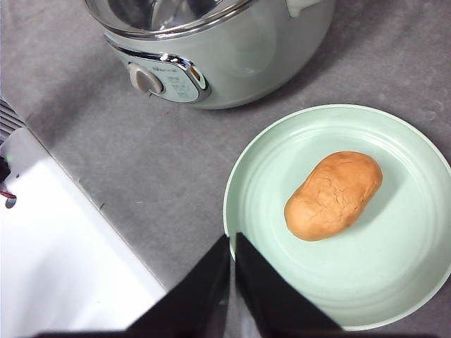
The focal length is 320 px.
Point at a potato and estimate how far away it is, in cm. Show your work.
Pixel: (331, 200)
Edge pixels: (299, 237), (367, 156)
Size in pixels = sqrt((367 - 299)^2 + (237 - 156)^2) = 106 px
Real size ≈ 8.8 cm
Distance from the camera = focal length * real size / size in pixels = 320 * 8.8 / 106 = 26.6 cm
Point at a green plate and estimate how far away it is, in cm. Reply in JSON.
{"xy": [370, 274], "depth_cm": 27.3}
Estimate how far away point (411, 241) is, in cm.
27.2
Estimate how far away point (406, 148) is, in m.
0.290
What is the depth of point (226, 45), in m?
0.270
